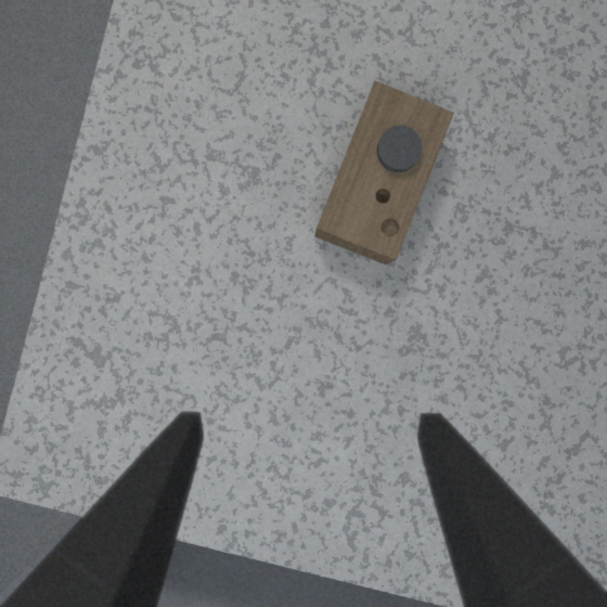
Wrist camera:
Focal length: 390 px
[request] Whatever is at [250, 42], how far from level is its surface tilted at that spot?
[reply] 0°
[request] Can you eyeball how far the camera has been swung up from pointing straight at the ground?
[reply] 1°
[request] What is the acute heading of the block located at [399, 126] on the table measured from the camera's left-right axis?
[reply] 69°
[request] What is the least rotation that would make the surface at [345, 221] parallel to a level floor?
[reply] 0°
